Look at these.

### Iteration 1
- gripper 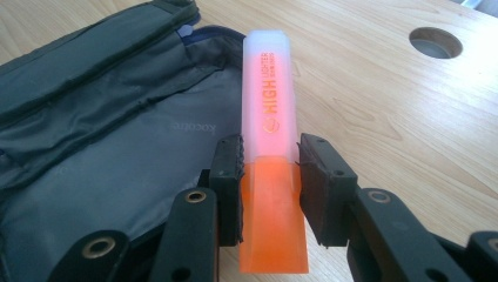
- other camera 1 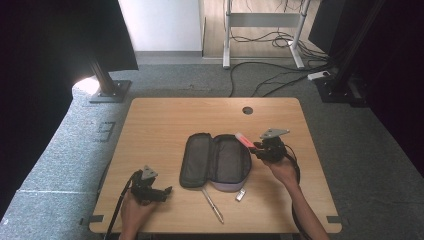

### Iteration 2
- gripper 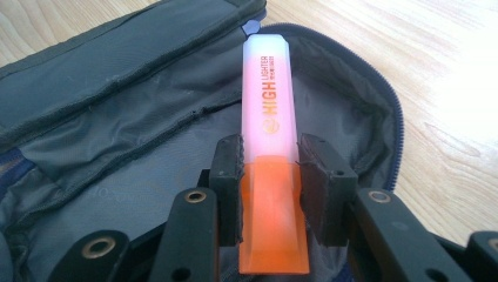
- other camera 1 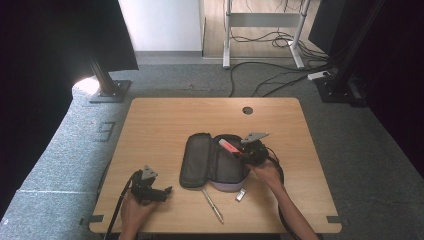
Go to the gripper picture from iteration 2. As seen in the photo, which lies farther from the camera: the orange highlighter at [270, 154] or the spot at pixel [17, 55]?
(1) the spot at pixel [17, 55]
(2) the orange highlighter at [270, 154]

(1) the spot at pixel [17, 55]

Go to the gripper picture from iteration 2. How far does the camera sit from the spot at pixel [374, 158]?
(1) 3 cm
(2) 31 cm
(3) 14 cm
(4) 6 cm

(3) 14 cm

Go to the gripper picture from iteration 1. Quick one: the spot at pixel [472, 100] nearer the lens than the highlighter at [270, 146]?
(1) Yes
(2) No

(2) No

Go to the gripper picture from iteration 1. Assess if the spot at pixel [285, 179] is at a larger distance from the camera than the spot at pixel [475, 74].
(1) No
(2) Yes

(1) No

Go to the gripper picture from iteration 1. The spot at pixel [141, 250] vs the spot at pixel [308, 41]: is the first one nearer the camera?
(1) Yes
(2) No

(1) Yes

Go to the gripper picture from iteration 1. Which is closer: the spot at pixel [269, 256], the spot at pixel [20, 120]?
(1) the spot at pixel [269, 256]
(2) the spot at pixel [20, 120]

(1) the spot at pixel [269, 256]

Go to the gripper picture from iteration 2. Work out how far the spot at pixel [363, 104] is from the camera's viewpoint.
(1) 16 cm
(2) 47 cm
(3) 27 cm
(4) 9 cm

(1) 16 cm

